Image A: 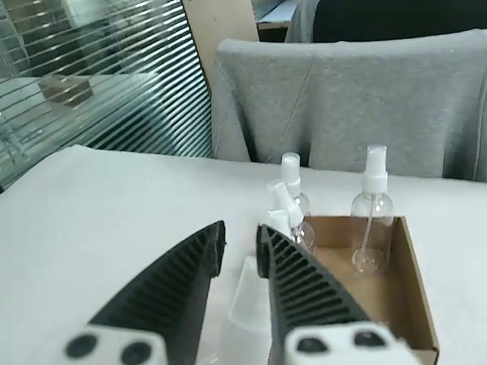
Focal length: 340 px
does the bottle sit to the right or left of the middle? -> right
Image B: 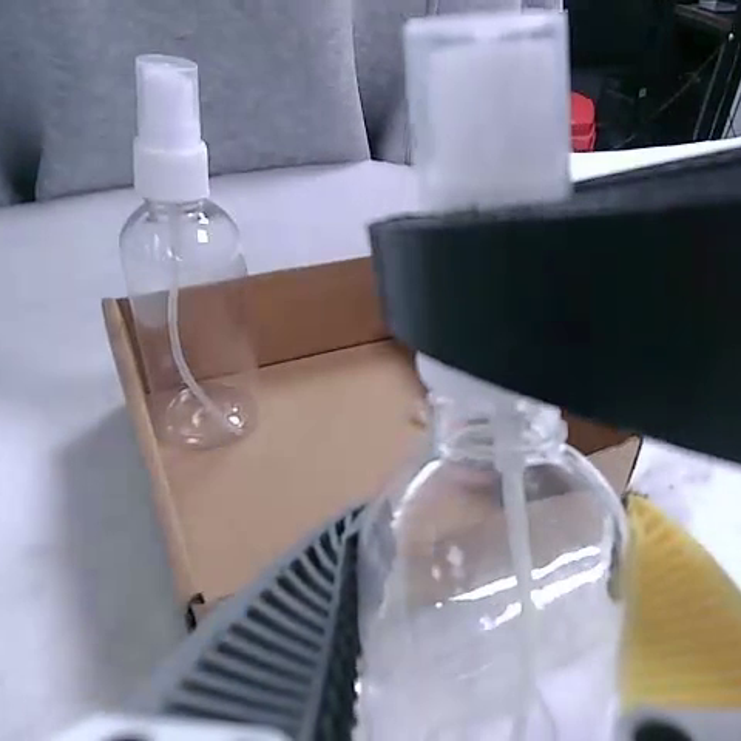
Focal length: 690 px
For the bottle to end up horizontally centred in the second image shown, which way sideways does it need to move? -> right
